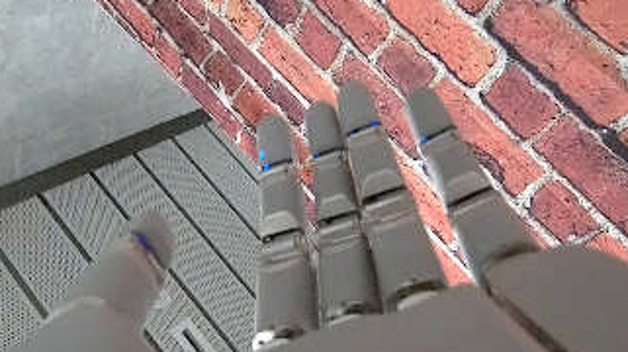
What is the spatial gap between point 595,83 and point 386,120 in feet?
0.91

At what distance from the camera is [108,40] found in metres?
1.33

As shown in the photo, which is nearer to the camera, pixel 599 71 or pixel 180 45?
pixel 599 71

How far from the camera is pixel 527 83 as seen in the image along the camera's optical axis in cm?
59.6

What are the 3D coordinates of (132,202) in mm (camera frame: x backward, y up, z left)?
(-1563, -92, 681)

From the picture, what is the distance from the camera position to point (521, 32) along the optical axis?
57.9 cm

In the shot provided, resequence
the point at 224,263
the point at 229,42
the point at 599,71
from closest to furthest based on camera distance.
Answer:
the point at 599,71
the point at 229,42
the point at 224,263

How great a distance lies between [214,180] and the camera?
1.80 m

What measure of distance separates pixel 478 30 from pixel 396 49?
0.12 m

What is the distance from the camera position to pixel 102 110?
4.996 ft

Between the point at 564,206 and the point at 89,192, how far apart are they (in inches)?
57.62

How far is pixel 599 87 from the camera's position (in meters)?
0.56

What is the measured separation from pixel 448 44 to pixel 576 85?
6.34 inches

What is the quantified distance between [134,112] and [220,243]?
58.4 cm

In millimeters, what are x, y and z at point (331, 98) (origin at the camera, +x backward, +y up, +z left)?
(-768, 120, -27)

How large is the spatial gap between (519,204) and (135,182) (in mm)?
1373

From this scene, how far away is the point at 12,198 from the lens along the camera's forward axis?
54.42 inches

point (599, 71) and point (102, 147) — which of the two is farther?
point (102, 147)

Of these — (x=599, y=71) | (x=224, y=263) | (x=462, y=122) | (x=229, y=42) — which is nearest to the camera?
(x=599, y=71)

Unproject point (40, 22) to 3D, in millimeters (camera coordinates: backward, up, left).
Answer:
(-1109, 368, 720)

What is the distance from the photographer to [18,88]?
46.66 inches

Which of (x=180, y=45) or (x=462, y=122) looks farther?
(x=180, y=45)

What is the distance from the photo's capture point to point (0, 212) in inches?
52.78
